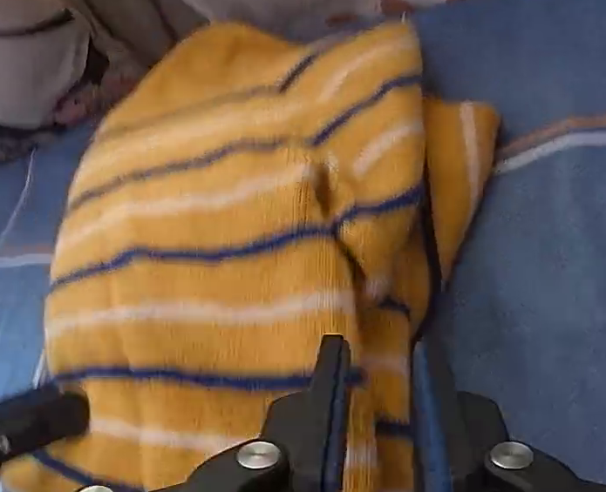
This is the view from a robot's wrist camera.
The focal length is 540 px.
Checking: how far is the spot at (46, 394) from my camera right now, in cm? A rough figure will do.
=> Approximately 20 cm.
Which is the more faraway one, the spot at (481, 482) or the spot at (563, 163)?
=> The spot at (563, 163).
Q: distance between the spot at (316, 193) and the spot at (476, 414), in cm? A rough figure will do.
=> Approximately 12 cm.
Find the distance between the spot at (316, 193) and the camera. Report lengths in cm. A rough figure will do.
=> Approximately 20 cm.
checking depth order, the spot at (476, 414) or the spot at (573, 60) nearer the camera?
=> The spot at (476, 414).
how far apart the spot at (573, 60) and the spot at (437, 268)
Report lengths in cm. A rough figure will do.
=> Approximately 13 cm.
